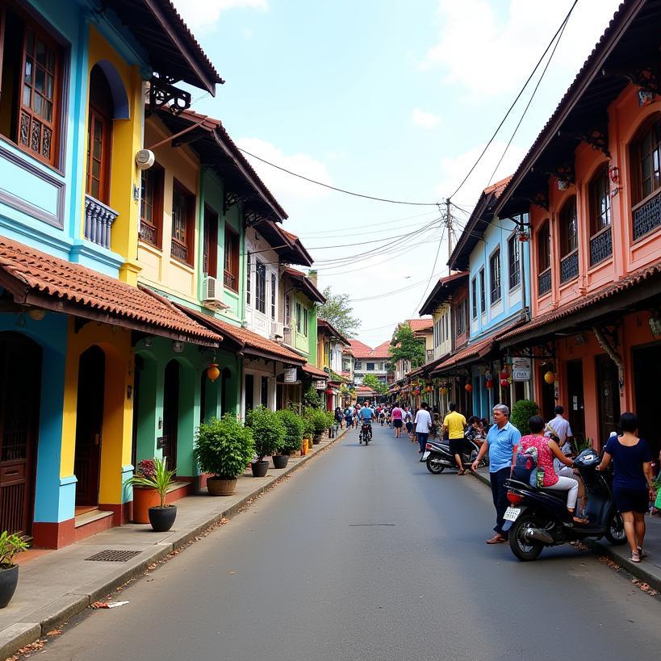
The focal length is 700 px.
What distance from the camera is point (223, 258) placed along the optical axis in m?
18.2

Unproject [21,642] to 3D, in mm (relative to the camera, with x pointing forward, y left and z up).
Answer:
(5547, 2353, -2379)

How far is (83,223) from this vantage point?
9.85 m

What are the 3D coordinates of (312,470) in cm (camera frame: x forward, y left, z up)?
(2085, 51, -410)

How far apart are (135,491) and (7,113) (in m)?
5.65

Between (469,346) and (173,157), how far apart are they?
57.2ft

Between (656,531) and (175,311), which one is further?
(175,311)

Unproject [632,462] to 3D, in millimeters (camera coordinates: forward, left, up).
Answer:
(7519, -3270, -1434)

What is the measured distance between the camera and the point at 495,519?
11226mm

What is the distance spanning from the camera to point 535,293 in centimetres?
1898

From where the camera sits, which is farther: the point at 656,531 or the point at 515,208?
the point at 515,208

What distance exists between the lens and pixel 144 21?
34.6ft

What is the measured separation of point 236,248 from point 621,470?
13842mm

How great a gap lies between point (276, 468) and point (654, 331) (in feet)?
40.8

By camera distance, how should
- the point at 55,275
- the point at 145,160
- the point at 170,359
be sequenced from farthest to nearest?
the point at 170,359, the point at 145,160, the point at 55,275

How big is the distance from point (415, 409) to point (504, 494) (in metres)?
48.6

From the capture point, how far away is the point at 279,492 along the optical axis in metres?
15.5

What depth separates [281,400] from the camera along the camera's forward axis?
28899 mm

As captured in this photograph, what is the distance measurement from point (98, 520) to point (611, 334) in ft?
29.5

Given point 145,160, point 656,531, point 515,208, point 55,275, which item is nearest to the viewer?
point 55,275

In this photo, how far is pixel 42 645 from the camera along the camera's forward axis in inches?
223

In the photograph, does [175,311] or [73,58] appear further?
[175,311]

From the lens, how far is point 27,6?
8.46 m
